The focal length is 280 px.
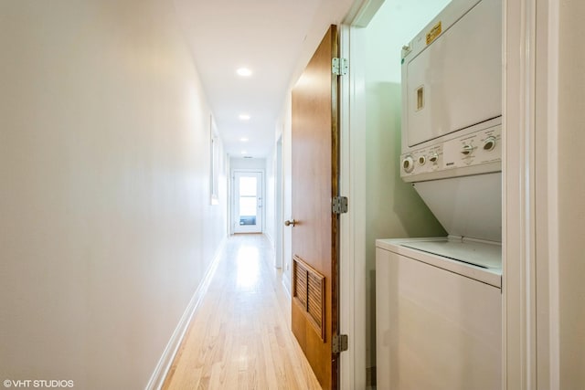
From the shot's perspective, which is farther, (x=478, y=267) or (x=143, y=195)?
(x=143, y=195)

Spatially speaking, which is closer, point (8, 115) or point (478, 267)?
point (8, 115)

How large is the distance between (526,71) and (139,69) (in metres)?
1.50

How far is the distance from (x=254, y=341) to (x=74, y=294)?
1.62 meters

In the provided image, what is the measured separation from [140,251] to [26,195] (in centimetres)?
77

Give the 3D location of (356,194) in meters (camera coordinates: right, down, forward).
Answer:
(0.35, -0.01, 1.55)

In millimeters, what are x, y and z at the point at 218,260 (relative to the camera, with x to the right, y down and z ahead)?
(-1314, 1175, 5000)

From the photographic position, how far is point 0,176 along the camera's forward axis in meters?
0.59

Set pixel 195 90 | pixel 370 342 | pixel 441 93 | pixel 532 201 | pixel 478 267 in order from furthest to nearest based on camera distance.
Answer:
pixel 195 90, pixel 370 342, pixel 441 93, pixel 478 267, pixel 532 201

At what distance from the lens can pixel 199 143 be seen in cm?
319

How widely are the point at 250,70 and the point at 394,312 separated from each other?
2651mm

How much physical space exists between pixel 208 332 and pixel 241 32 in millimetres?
2476

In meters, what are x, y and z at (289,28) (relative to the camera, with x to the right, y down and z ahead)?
(-0.03, -1.33, 2.23)

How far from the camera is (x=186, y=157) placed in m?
2.47

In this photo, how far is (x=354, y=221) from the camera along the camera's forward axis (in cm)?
154

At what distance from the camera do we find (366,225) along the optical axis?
67.1 inches

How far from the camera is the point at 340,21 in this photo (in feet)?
5.13

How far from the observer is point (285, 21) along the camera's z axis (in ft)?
7.04

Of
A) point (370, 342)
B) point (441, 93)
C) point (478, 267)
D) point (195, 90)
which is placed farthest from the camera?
point (195, 90)

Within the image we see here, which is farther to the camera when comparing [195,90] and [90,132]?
[195,90]

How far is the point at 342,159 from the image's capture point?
1554mm

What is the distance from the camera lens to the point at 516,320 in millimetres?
602

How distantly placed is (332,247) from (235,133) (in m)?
4.76
